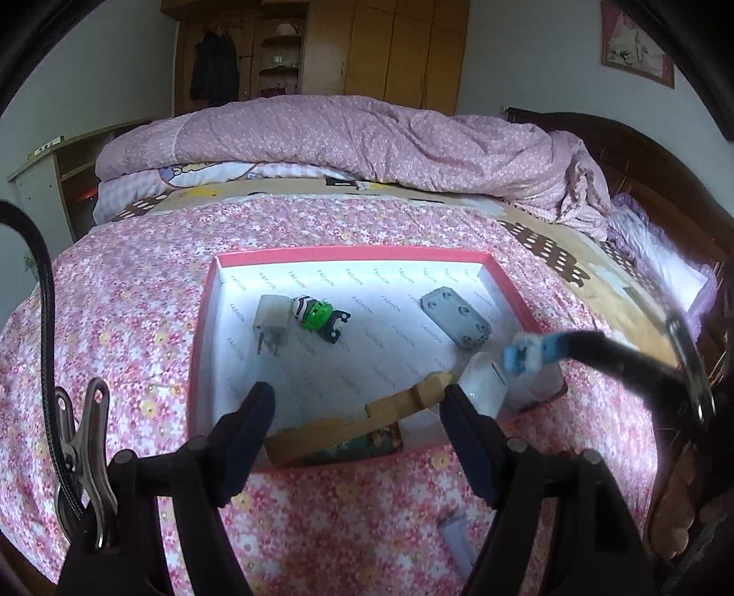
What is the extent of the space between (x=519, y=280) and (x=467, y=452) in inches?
13.54

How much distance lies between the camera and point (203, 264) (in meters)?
0.283

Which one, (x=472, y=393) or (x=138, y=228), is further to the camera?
(x=138, y=228)

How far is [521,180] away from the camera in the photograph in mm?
564

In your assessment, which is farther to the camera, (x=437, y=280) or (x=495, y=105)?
(x=495, y=105)

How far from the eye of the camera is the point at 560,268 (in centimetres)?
44.5

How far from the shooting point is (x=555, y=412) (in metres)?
0.202

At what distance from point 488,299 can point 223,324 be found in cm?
26.3

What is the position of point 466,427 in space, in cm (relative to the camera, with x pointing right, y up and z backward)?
(3.8, -3.9, -8.5)

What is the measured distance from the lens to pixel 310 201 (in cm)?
45.5

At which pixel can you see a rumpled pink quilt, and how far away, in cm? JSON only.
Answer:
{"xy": [367, 137], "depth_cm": 61.1}

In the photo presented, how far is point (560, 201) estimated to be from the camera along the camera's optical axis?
2.240ft

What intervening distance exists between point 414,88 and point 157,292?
3037 millimetres

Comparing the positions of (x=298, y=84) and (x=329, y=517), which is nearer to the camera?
(x=329, y=517)

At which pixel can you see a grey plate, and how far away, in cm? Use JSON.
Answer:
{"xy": [457, 318], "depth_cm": 24.8}

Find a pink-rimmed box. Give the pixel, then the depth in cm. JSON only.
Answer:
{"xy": [349, 250], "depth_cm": 25.3}

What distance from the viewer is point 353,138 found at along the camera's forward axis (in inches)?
23.91

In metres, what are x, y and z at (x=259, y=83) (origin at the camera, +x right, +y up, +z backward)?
(-1.025, 2.479, -2.130)

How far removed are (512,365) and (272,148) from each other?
25.77 inches

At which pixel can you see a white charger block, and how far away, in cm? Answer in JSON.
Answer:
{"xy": [484, 383], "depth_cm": 17.9}

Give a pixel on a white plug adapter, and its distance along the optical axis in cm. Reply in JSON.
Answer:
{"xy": [271, 316], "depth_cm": 19.3}

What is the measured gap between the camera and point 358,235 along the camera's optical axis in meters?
0.377
